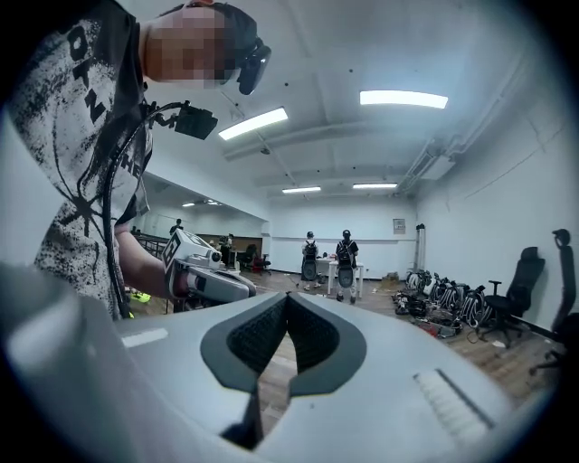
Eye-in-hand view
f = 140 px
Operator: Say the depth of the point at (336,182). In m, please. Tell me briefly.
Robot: About 4.06m from the camera.
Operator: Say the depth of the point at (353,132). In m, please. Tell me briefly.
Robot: About 2.28m from the camera.
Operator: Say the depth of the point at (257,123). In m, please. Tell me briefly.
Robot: About 1.69m from the camera.
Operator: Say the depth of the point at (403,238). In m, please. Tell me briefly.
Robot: About 3.80m from the camera.
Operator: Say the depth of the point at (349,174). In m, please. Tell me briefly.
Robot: About 3.74m from the camera.
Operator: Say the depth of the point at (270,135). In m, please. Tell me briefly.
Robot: About 2.79m from the camera.
